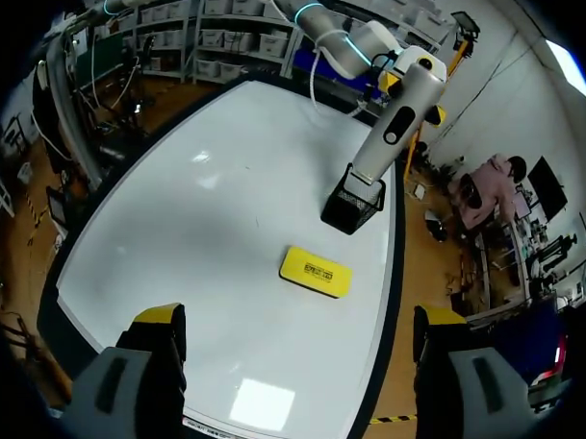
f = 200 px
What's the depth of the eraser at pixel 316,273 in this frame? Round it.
30 centimetres

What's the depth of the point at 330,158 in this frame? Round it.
48 centimetres

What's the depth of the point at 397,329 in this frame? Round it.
109 centimetres

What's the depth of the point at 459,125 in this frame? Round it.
166 centimetres

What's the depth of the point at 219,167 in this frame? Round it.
38 centimetres

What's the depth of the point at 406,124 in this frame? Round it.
19 centimetres

